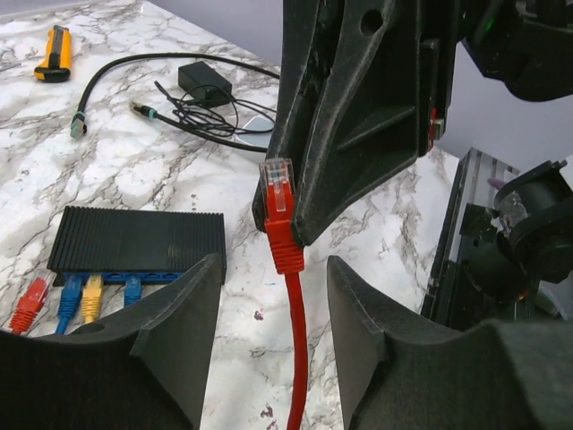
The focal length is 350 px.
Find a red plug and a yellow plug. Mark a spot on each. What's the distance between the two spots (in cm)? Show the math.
Red plug: at (30, 304), depth ~ 26.4 cm
Yellow plug: at (94, 287), depth ~ 27.6 cm
Offset in the image plane ~ 4.3 cm
Depth offset = 27.6 - 26.4 = 1.2 cm
Total distance = sqrt(offset in the image plane**2 + depth offset**2) = sqrt(4.3**2 + 1.2**2) = 4.5 cm
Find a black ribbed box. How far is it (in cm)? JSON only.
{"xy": [110, 242], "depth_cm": 29.6}
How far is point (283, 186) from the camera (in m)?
0.13
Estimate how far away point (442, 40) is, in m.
0.15
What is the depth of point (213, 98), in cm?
50.4
